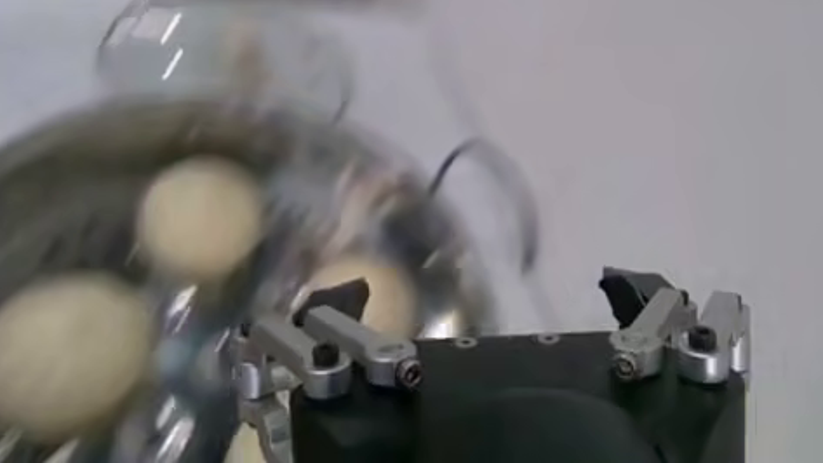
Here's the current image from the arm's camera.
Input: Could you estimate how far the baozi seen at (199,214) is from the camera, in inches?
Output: 14.3in
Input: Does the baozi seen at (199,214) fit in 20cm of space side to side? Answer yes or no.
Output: Yes
